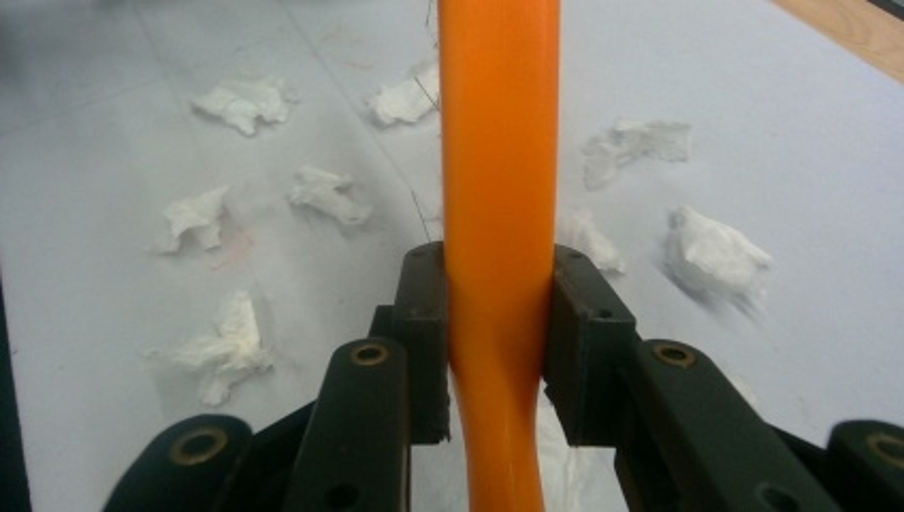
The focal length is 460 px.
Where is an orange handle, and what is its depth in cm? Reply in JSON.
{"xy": [497, 33], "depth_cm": 8.0}
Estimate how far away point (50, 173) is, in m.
0.258
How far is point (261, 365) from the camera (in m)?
0.200
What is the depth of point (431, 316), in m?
0.078
